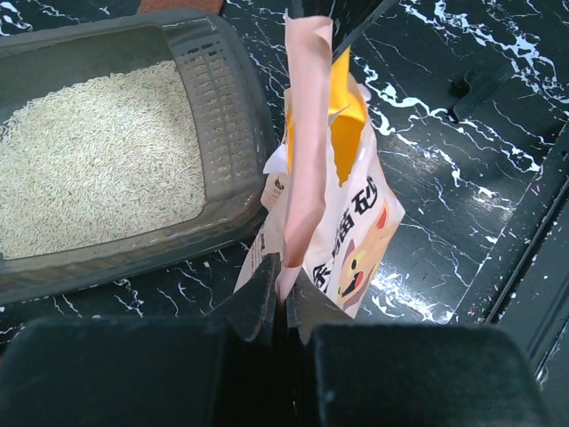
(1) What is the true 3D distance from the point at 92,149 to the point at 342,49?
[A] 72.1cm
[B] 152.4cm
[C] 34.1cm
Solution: C
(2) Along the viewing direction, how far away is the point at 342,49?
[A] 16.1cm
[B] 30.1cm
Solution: A
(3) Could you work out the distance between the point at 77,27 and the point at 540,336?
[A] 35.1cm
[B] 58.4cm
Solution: B
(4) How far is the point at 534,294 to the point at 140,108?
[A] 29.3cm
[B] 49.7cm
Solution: B
